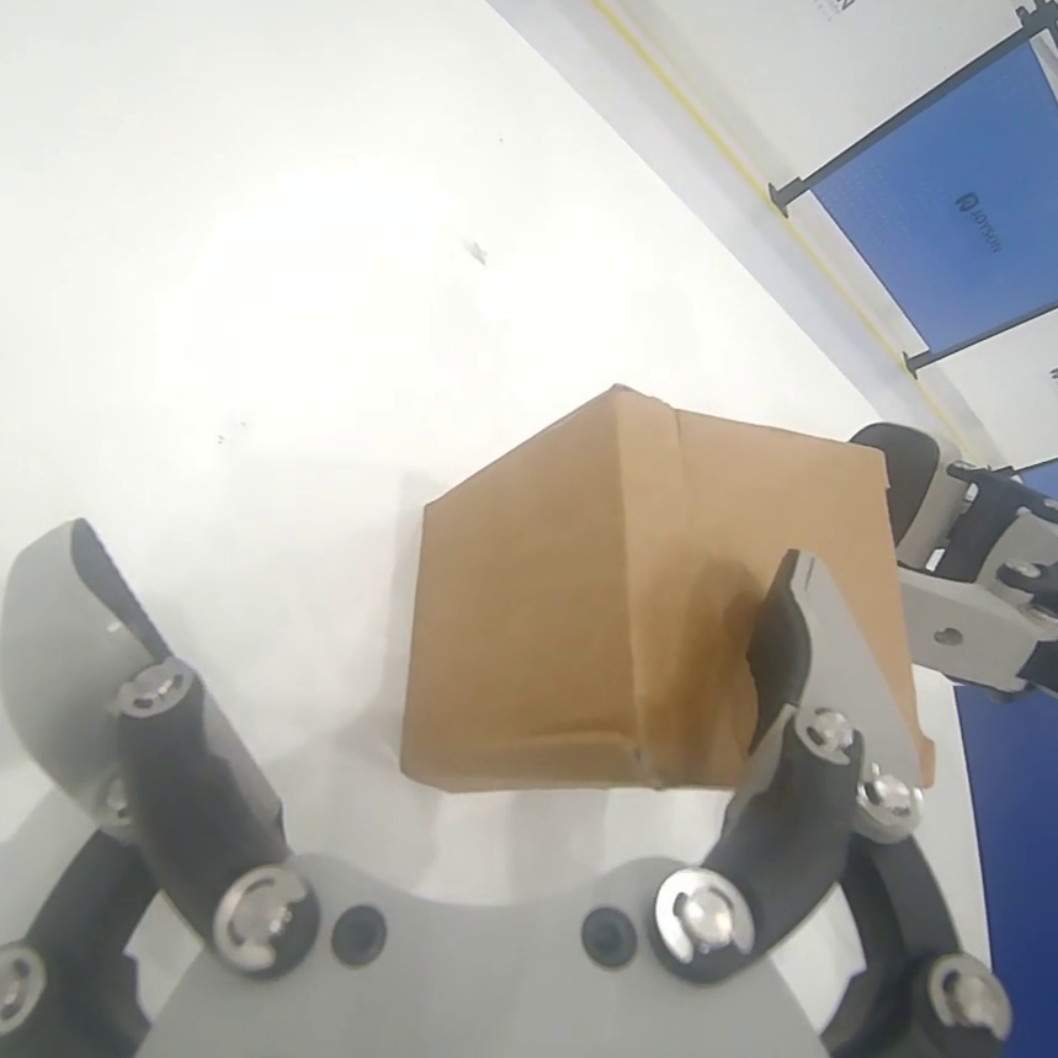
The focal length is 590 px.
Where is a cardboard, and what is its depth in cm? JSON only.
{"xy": [596, 575], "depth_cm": 11.4}
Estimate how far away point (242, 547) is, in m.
0.14
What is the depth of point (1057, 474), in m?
3.66
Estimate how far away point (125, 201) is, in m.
0.15
